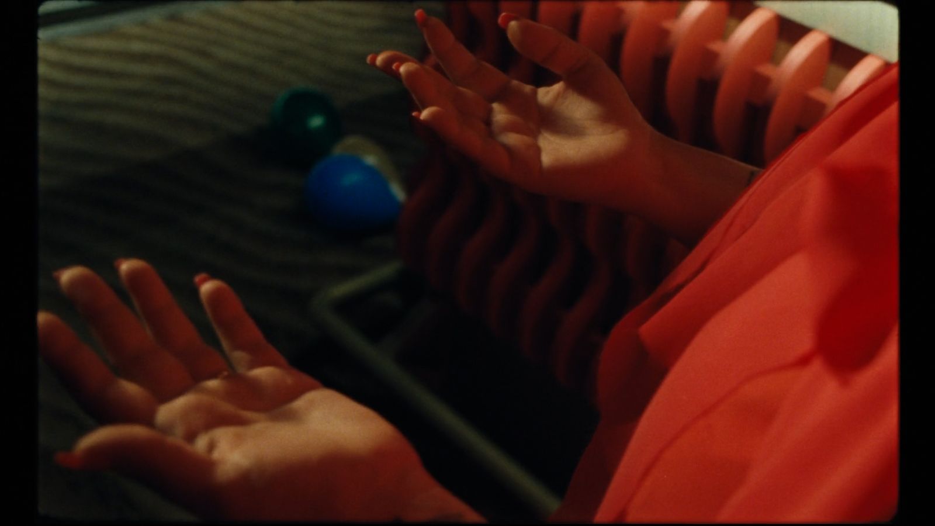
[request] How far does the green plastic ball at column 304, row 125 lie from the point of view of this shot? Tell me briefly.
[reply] About 97.7 cm from the camera.
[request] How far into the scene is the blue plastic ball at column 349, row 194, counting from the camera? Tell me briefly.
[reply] The blue plastic ball at column 349, row 194 sits about 89.6 cm away.
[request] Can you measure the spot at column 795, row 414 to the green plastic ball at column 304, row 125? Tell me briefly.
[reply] They're about 70.4 cm apart.
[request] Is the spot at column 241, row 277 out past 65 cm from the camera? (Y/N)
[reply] Y.
